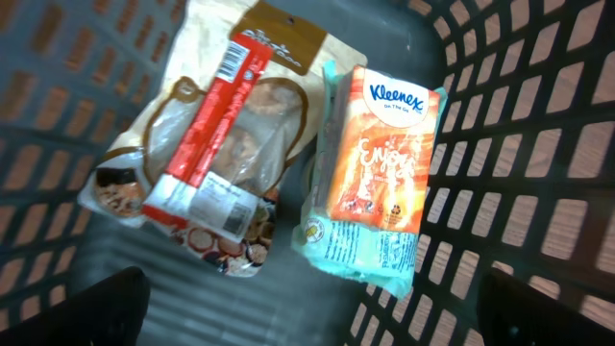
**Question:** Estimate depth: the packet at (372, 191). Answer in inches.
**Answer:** Somewhere near 5.9 inches.

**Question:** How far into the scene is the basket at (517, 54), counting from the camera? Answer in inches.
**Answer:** The depth is 7.9 inches.

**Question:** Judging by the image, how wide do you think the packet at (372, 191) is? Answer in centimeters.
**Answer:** Maybe 5.1 centimeters.

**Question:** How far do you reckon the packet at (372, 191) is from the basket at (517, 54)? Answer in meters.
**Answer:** Approximately 0.144 meters.

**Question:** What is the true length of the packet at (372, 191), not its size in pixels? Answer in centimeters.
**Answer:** Estimated 7.2 centimeters.

